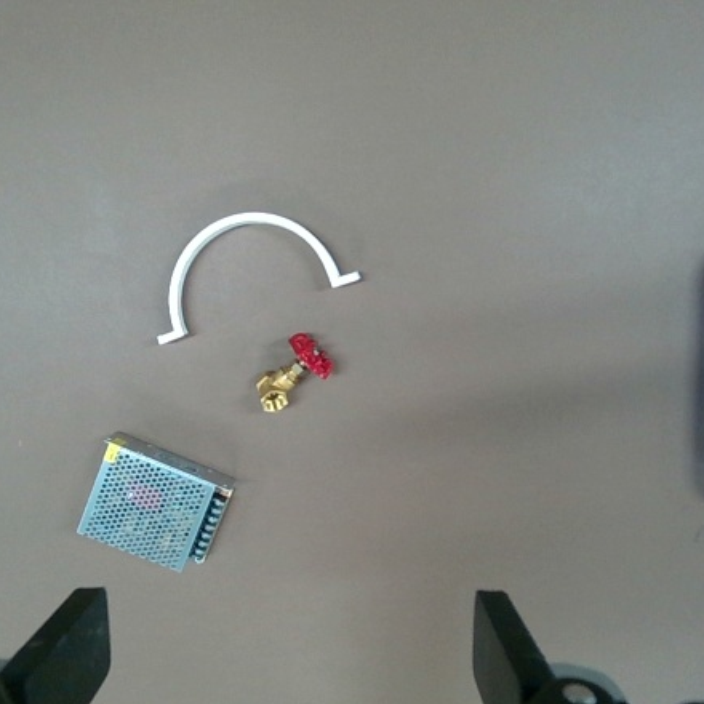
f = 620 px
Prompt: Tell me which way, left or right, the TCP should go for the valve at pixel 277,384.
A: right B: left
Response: B

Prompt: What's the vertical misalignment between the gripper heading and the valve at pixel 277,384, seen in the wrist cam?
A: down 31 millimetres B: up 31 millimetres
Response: B

